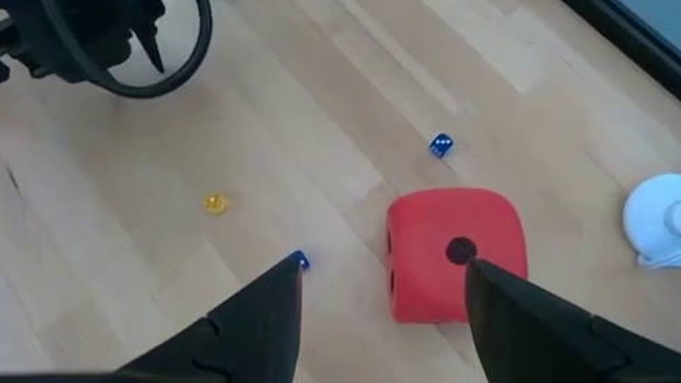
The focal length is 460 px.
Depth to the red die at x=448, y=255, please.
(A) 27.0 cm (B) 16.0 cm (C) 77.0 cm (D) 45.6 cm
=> A
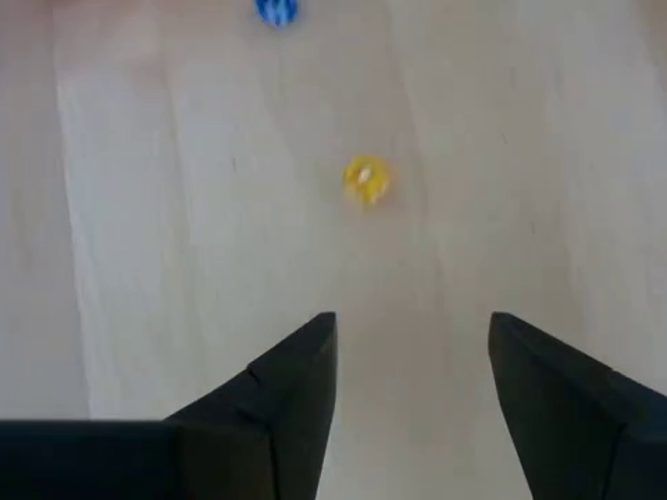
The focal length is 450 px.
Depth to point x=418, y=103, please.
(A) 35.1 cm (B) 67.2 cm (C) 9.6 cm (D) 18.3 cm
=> D
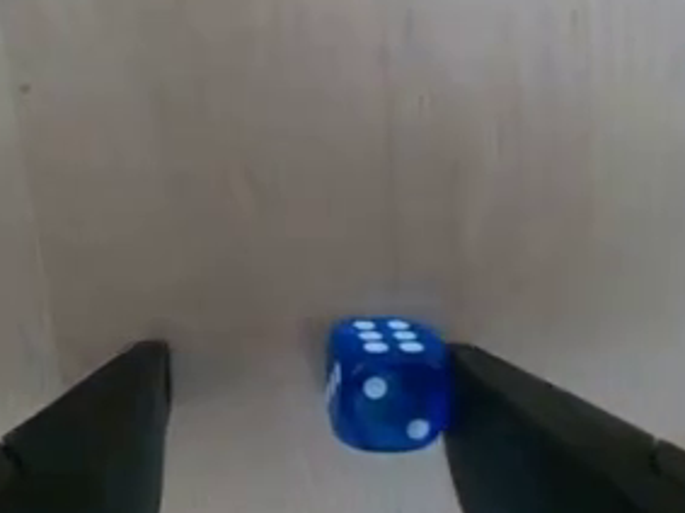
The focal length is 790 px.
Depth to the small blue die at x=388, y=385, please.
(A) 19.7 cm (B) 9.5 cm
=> B
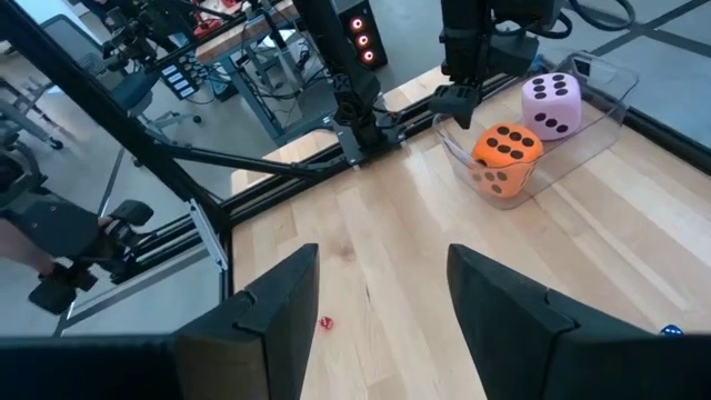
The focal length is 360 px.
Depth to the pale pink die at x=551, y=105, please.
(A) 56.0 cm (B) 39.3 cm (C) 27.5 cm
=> A
